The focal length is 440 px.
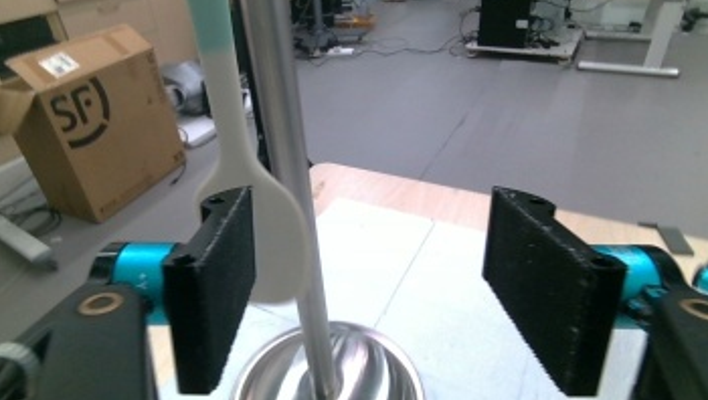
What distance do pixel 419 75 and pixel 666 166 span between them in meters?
1.457

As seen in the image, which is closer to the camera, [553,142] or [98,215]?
[98,215]

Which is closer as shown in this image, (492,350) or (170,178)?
(492,350)

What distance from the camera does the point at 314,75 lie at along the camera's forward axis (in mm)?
2918

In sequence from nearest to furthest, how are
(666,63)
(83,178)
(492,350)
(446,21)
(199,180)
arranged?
1. (492,350)
2. (83,178)
3. (199,180)
4. (666,63)
5. (446,21)

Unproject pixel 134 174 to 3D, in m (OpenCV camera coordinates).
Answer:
(-0.889, -0.102, 1.726)

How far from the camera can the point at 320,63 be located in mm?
3130

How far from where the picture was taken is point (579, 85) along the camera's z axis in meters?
2.523

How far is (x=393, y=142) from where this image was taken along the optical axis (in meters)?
2.060

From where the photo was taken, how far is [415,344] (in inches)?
14.73

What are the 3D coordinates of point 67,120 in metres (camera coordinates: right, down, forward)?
(-0.970, -0.271, 1.426)

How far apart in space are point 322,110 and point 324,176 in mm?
1864

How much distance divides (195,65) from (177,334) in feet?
8.232

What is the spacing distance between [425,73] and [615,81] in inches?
42.14

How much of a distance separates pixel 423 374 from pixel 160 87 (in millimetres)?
1755

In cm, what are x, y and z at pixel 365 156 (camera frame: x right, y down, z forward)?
(4.6, -19.4, 196.6)

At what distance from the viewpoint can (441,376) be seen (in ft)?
1.144

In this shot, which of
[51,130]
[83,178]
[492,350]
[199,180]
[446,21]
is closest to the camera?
[492,350]

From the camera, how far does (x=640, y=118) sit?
214.4 centimetres

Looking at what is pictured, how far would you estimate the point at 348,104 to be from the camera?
97.77 inches

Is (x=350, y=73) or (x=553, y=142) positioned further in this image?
(x=350, y=73)

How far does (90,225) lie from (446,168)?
1.418 m

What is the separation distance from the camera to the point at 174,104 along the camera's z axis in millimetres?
2228
